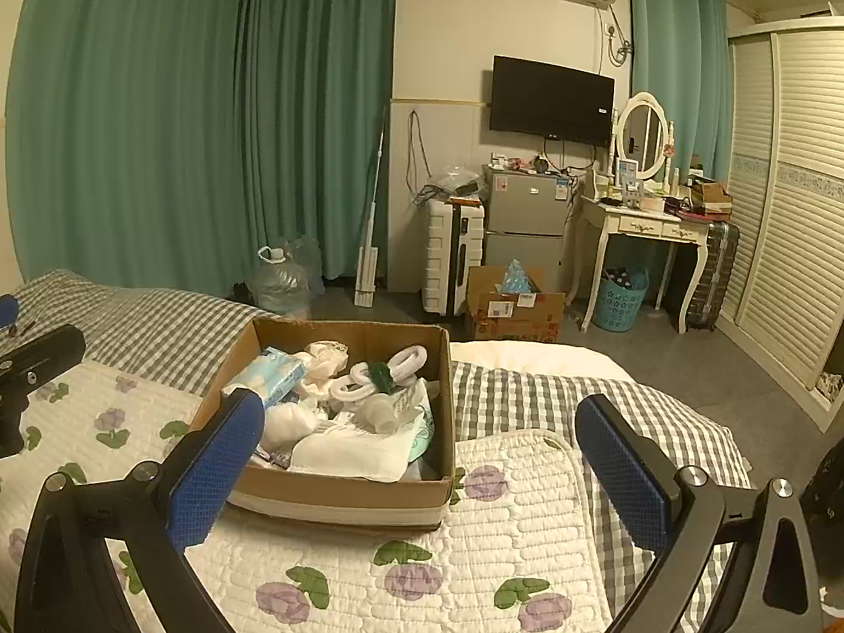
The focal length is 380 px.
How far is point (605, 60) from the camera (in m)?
1.730
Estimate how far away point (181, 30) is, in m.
1.144
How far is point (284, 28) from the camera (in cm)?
174.1
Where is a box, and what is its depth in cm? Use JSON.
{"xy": [494, 316], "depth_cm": 154.0}
